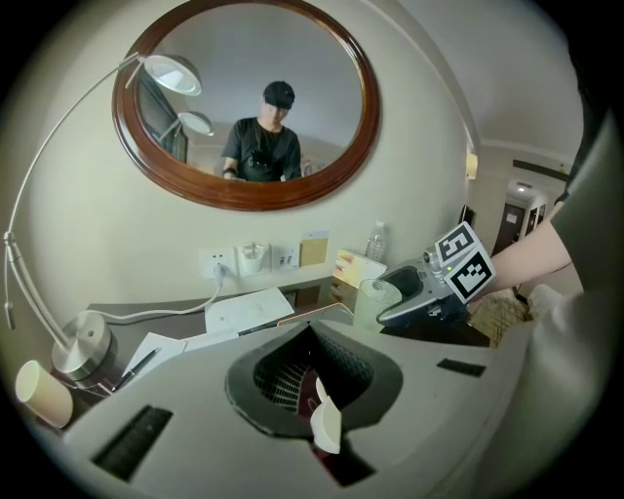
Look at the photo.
Compute the depth of the surface at (176,273) in camera coordinates. Use inches. Use a full sentence.
The camera's distance to the surface at (176,273) comes out to 12.1 in.
Tell me how far it is between the surface at (176,273) and the surface at (268,124). Use inches. Use a full sentence.
In the real scene, the surface at (176,273) and the surface at (268,124) are separated by 17.6 in, point to point.
Which sits closer to the camera, the surface at (268,124) or the surface at (428,155), in this frame? Use a full sentence.
Looking at the surface at (268,124) and the surface at (428,155), the camera sits closer to the surface at (268,124).
Which of the surface at (391,219) and the surface at (367,163) is at the front, depth-wise? Use a full sentence.
Looking at the surface at (391,219) and the surface at (367,163), what sits nearer the lens is the surface at (367,163).
What's the camera's distance to the surface at (247,195) (inches)? Use a full sentence.
The photo places the surface at (247,195) at a depth of 12.6 in.
Find the distance between the surface at (413,199) and the camera. Use inches. Use a full sentence.
In this image, the depth of the surface at (413,199) is roughly 26.9 in.
